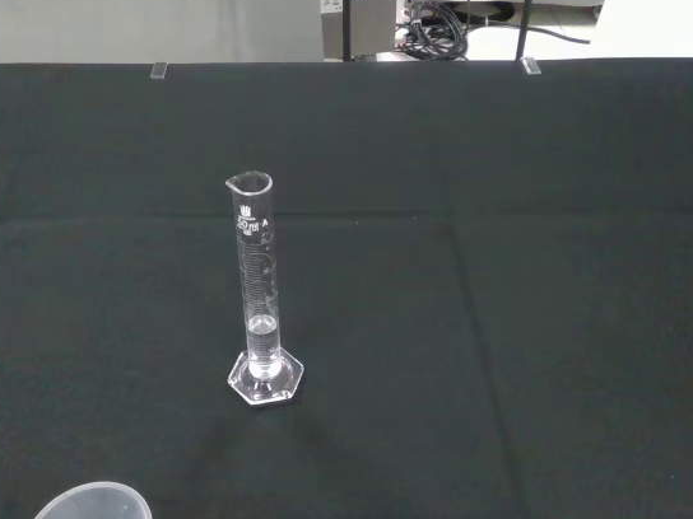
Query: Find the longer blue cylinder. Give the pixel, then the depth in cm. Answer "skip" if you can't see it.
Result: skip
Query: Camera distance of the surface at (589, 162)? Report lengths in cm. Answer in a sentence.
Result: I'd estimate 89.3 centimetres.
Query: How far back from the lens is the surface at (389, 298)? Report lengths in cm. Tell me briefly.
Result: Depth: 71.6 centimetres.
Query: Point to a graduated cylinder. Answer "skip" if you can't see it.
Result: (259, 295)
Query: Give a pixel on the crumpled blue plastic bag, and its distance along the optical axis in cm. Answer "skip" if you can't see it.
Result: skip
